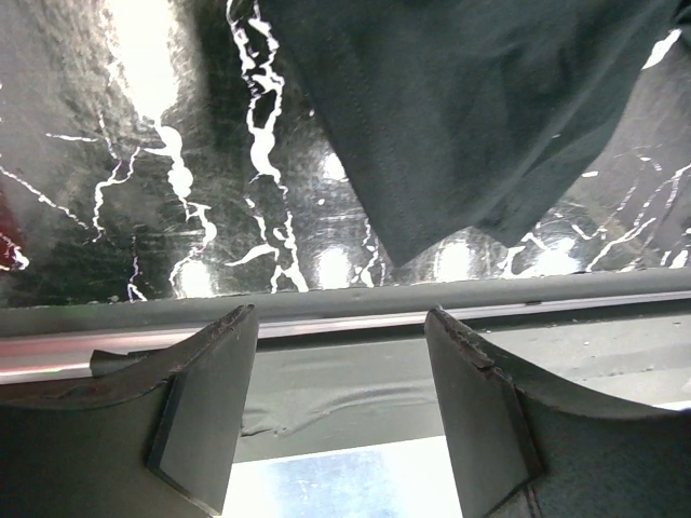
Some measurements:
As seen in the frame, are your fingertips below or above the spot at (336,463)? above
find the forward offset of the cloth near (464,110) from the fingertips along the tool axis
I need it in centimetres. 7.1
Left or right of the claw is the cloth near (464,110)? right
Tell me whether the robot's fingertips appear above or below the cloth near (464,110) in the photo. below
